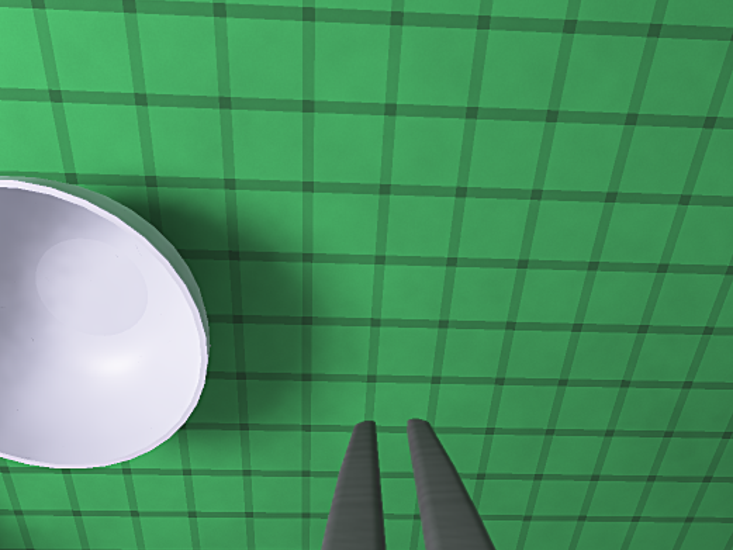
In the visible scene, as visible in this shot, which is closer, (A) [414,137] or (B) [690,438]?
(A) [414,137]

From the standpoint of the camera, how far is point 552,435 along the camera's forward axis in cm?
34.0

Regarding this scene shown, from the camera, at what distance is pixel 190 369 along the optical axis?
0.864 ft

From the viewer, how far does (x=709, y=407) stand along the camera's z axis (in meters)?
0.34

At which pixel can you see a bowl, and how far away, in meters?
[47, 322], 0.279 meters

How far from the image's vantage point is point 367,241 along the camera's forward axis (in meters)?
0.27

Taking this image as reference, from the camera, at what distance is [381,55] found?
0.765 feet

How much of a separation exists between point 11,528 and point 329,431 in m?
0.25

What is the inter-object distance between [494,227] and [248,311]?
14.8 centimetres

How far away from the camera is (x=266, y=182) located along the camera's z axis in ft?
0.84

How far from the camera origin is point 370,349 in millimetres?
304

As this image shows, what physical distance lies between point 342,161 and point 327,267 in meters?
0.06

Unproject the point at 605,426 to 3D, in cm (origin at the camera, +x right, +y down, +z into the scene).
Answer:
(15.9, 10.1, 33.9)

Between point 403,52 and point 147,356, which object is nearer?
point 403,52

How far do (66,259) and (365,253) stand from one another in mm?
162

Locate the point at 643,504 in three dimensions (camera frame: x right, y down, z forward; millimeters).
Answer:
(201, 166, 372)

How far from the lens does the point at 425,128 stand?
0.816 ft
